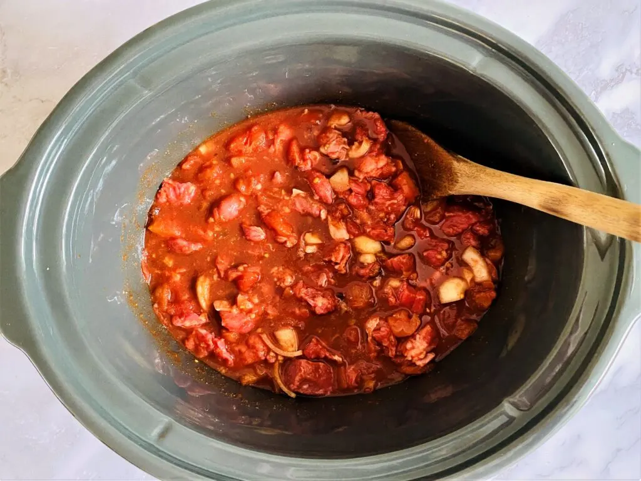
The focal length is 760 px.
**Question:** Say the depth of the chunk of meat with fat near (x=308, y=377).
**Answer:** Around 0.466 metres.

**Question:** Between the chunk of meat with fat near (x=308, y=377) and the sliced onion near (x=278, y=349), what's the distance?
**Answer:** Straight line: 0.025 metres.

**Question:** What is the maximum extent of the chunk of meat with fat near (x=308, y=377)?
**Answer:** 0.032 metres.

